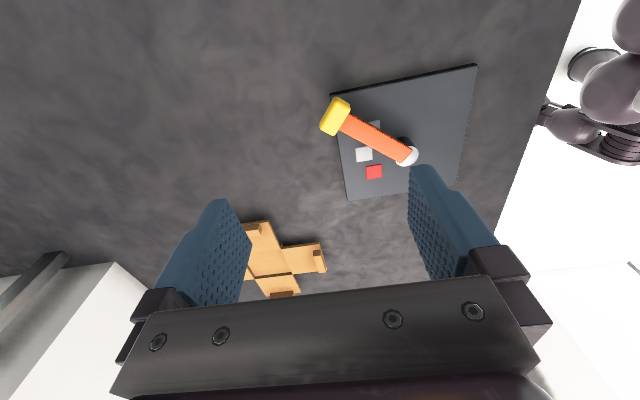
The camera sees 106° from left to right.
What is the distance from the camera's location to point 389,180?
34.9 cm

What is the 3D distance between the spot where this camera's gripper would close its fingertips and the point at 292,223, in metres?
0.29

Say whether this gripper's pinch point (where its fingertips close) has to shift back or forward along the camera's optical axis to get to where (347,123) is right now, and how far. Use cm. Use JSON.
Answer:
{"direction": "forward", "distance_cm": 13.4}

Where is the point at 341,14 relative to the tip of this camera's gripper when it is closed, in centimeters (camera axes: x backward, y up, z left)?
(-10.6, 18.6, -2.0)

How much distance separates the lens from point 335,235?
1.442 ft

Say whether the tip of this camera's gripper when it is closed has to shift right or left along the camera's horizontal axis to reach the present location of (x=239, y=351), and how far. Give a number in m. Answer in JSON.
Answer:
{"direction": "left", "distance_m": 0.020}

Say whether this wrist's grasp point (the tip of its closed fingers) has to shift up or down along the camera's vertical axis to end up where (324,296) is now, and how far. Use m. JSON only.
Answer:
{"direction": "down", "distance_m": 0.020}

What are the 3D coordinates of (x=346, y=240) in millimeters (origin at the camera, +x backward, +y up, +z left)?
(-448, -74, -49)

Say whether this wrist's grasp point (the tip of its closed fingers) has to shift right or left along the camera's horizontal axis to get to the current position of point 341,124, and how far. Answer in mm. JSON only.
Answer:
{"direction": "right", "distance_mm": 22}

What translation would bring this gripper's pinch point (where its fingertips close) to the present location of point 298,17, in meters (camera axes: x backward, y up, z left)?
(-0.107, 0.184, 0.022)

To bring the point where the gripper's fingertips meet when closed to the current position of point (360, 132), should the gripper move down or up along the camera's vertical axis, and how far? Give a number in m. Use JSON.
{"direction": "up", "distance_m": 0.081}

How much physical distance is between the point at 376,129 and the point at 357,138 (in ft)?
0.07

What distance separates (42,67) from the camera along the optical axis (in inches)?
10.41

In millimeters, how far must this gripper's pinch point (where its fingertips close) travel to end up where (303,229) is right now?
303

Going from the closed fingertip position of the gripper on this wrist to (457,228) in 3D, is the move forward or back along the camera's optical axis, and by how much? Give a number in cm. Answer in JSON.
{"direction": "back", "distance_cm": 5.1}

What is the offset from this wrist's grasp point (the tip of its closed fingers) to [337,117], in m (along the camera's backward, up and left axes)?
(-0.122, 0.091, -0.018)

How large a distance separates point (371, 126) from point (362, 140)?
0.02 metres

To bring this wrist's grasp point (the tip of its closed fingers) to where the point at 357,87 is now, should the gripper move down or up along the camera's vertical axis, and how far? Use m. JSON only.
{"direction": "up", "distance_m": 0.133}

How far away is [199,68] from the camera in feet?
0.87

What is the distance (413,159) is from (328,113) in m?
0.12
